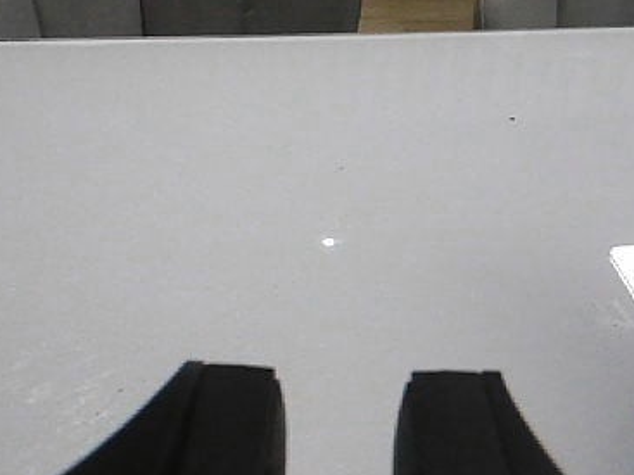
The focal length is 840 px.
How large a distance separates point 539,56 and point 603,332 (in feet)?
1.288

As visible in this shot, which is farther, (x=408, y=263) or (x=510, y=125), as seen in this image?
(x=510, y=125)

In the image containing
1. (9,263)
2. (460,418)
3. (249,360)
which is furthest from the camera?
(9,263)

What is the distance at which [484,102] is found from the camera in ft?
2.356

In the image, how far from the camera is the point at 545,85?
74.8 centimetres

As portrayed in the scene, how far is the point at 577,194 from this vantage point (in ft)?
1.974

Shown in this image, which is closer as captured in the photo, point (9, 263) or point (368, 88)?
point (9, 263)

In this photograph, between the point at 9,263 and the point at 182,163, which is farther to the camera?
the point at 182,163

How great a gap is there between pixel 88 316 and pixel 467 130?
13.39 inches

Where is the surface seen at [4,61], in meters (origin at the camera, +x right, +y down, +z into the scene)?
(-0.278, -0.157, 0.769)

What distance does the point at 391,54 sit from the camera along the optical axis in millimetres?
796

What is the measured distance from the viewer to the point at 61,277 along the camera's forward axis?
52.1 cm

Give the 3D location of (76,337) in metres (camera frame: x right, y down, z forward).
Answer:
(-0.133, 0.055, 0.477)

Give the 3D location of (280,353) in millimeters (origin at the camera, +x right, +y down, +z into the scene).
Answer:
(-20, 64, 467)

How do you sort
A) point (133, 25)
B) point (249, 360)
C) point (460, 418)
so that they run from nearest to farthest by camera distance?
point (460, 418), point (249, 360), point (133, 25)

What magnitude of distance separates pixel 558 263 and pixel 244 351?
211mm

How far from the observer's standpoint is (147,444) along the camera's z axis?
9.4 centimetres

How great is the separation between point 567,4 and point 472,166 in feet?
1.530

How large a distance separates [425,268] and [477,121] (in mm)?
207

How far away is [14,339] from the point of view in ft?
1.563

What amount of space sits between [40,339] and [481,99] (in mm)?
422

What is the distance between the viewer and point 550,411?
0.434 meters

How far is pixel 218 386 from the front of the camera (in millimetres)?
111
